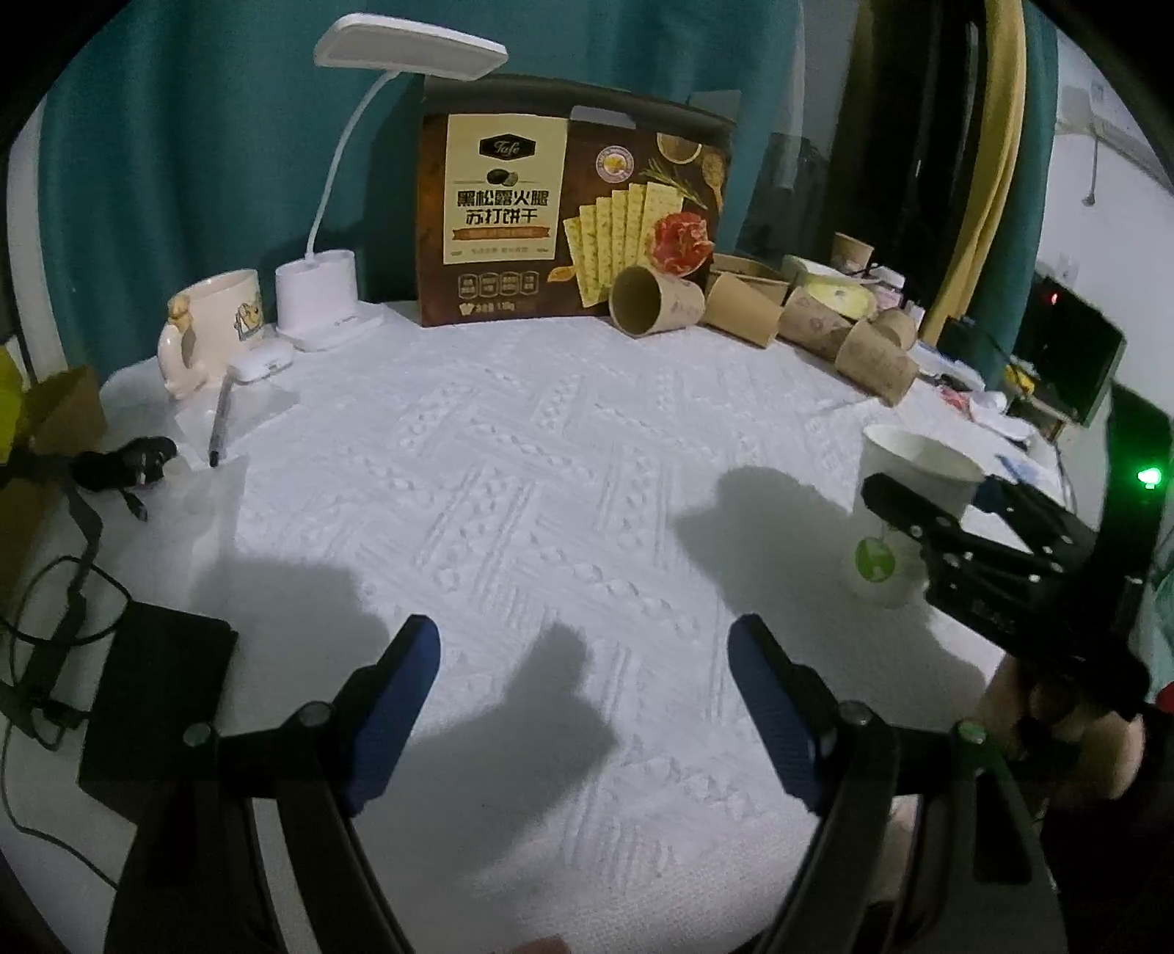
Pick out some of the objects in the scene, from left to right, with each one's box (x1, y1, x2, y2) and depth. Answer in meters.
1. clear plastic bag: [175, 379, 299, 462]; 0.276 m
2. black pen: [208, 372, 233, 468]; 0.230 m
3. cardboard box: [417, 75, 732, 326]; 0.349 m
4. brown paper cup: [609, 266, 705, 338]; 0.429 m
5. brown paper cup: [702, 273, 781, 348]; 0.444 m
6. cardboard box: [706, 253, 790, 307]; 0.511 m
7. brown paper cup: [779, 288, 852, 361]; 0.449 m
8. brown paper cup: [831, 233, 874, 274]; 0.573 m
9. brown paper cup: [835, 321, 918, 407]; 0.394 m
10. brown paper cup: [872, 309, 916, 352]; 0.495 m

